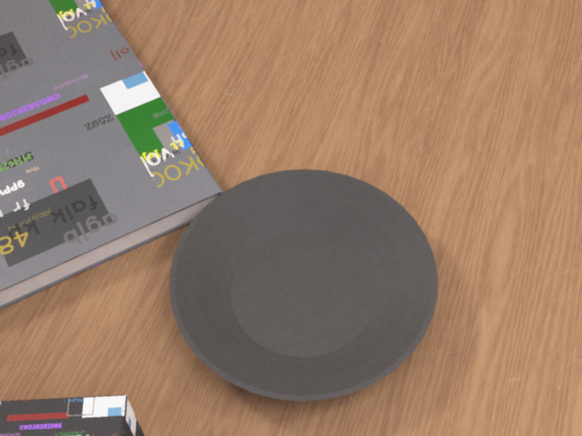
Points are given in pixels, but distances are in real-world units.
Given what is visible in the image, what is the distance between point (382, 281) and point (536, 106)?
0.580 feet

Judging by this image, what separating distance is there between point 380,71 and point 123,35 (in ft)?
0.614

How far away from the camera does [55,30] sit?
0.584 m

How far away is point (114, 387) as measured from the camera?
45.0cm

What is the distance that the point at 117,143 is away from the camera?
1.721ft

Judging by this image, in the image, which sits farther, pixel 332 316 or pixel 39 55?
pixel 39 55

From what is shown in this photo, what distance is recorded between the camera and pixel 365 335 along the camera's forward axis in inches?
18.03

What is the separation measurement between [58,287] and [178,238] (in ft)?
0.246

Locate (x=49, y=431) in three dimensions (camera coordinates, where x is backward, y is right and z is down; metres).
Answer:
(-0.357, -0.103, 0.091)

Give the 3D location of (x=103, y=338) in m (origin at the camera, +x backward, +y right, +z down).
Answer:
(-0.467, -0.104, 0.067)

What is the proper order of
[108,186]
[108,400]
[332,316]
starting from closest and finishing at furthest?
[108,400] < [332,316] < [108,186]

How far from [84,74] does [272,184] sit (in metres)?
0.159

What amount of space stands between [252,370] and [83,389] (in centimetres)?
9.3

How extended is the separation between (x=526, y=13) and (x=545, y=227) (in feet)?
0.618

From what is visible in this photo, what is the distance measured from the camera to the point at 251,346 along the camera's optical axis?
1.491 ft

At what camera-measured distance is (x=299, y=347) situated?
457mm

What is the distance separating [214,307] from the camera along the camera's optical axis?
46.6cm

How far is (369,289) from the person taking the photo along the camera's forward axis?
47.6cm

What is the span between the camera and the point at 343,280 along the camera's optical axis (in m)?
0.480

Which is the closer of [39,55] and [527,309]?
[527,309]

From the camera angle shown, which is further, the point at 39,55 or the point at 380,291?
the point at 39,55

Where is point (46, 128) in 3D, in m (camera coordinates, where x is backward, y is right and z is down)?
(-0.533, -0.155, -0.057)

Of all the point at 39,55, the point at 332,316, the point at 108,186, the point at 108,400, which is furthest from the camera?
the point at 39,55
